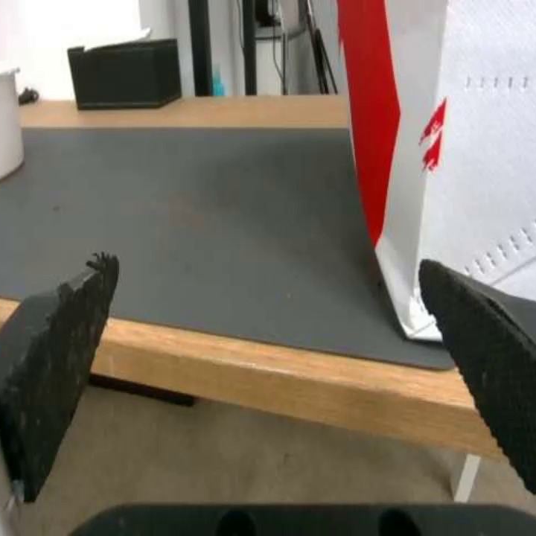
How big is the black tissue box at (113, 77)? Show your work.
Actual size ≈ 23.1 cm
Opposite edges: (73, 81), (180, 71)
Size in the image = √((180 - 73)² + (81 - 71)²) = 107 px
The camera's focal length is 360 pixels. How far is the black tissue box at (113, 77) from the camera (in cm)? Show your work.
Depth = focal length · actual size / size in the image = 360 · 23.1 / 107 = 77.7 cm
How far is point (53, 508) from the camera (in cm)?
103.5
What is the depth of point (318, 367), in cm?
21.3
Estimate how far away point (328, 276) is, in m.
0.27
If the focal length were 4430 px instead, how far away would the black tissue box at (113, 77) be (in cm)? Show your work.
Depth = focal length · actual size / size in the image = 4430 · 23.1 / 107 = 956.4 cm
